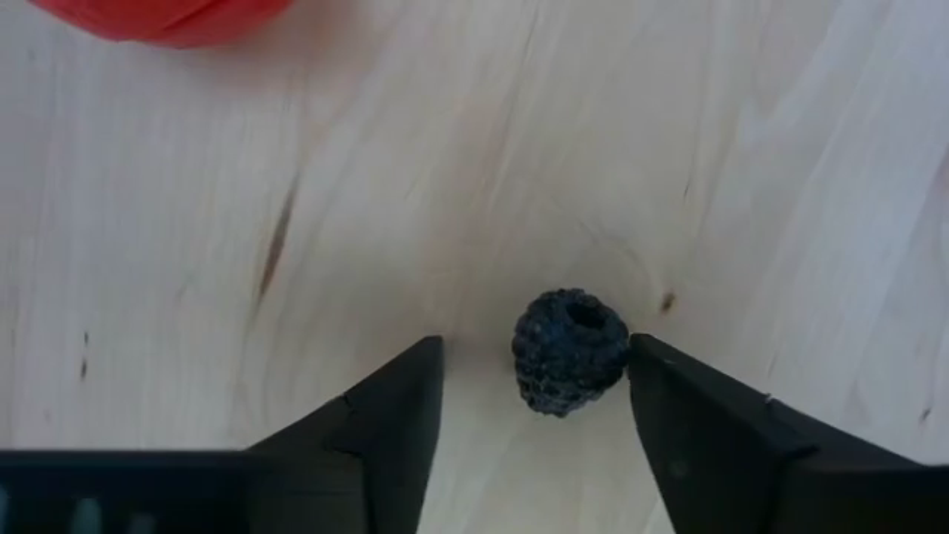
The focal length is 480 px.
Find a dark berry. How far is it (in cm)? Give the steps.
Pixel: (568, 349)
Edges: (521, 394), (608, 307)
Size in pixels = √((608 − 521)² + (394 − 307)²) = 123 px
True size ≈ 2.6 cm
Depth = focal length × true size ÷ size in pixels = 480 × 2.6 ÷ 123 = 10.1 cm
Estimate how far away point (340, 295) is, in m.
0.111
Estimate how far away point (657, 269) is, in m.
0.113
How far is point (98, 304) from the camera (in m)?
0.109
